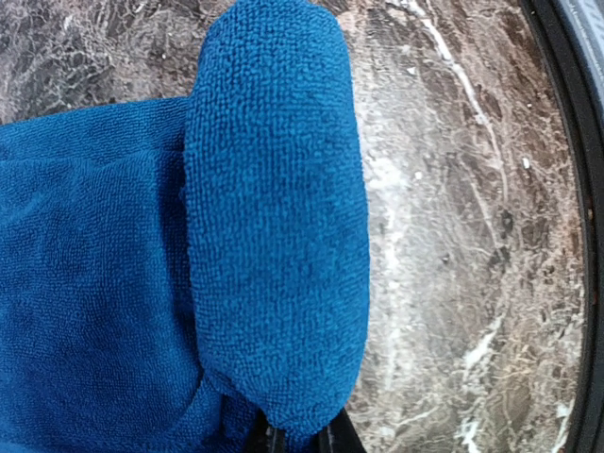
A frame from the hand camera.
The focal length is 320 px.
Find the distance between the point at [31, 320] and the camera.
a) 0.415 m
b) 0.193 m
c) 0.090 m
c

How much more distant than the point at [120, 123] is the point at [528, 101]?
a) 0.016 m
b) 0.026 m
b

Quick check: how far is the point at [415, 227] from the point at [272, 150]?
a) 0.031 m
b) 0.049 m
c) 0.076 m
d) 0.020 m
c

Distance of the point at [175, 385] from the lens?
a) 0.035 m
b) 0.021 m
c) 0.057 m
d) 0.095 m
d

